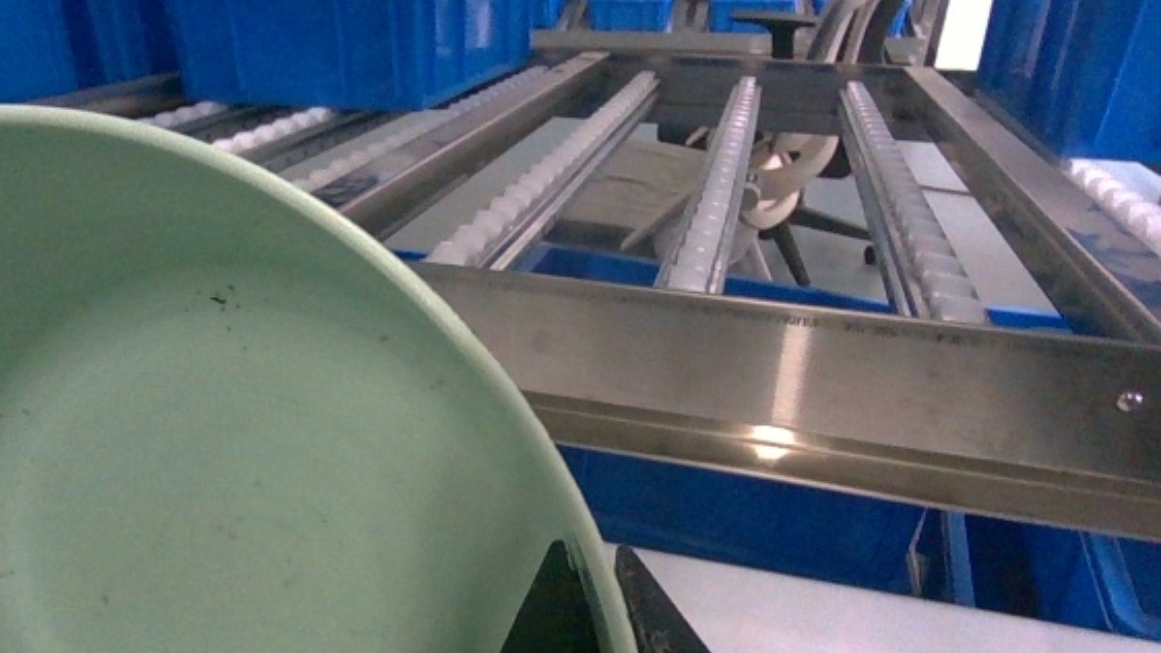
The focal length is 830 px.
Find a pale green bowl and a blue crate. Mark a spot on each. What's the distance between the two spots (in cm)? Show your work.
Pale green bowl: pixel (203, 509), depth ≈ 12.1 cm
Blue crate: pixel (236, 17), depth ≈ 92.0 cm
Offset in the image plane ≈ 50.2 cm
Depth offset = 92.0 − 12.1 = 79.9 cm
Distance = √(offset in the image plane² + depth offset²) = √(50.2² + 79.9²) = 94.4 cm
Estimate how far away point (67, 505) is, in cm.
12.6
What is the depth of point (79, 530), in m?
0.13
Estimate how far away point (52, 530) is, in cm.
12.7
